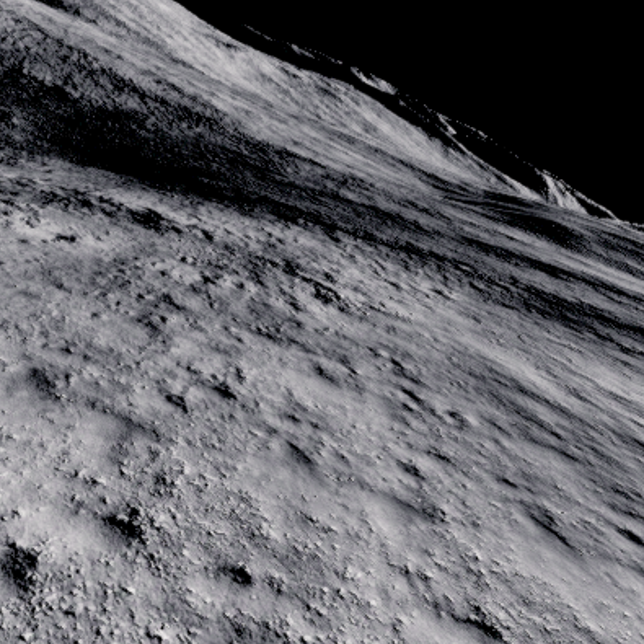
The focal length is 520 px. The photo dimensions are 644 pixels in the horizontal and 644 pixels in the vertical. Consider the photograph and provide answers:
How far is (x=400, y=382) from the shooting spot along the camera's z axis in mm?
12998

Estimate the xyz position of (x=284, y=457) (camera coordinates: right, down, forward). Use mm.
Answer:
(-555, 2114, 7881)

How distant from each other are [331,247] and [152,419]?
88.4 ft

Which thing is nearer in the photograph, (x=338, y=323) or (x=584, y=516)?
(x=584, y=516)

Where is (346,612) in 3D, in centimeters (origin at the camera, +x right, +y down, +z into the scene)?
(26, 306, 514)

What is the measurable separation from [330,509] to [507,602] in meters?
2.53

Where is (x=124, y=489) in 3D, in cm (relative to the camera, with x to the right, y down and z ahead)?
(-232, 202, 615)

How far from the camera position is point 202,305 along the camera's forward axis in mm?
14730

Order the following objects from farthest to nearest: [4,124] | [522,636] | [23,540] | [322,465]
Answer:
[4,124], [322,465], [522,636], [23,540]

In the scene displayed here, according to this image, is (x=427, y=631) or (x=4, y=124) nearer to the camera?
(x=427, y=631)

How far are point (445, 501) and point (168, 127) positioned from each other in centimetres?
7538

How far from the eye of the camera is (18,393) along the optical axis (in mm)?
7633

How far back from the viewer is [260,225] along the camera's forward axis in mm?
35932

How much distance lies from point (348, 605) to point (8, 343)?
724 cm

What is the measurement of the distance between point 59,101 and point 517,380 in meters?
71.5

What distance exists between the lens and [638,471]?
11.6 meters

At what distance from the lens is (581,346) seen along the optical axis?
2548 centimetres

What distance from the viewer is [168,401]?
862cm

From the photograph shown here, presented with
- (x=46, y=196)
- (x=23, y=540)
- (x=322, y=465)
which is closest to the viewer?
(x=23, y=540)

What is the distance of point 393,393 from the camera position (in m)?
12.1

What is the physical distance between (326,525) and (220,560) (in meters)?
1.58

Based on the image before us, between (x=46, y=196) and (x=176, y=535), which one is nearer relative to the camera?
(x=176, y=535)

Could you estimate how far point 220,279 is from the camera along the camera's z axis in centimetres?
1849
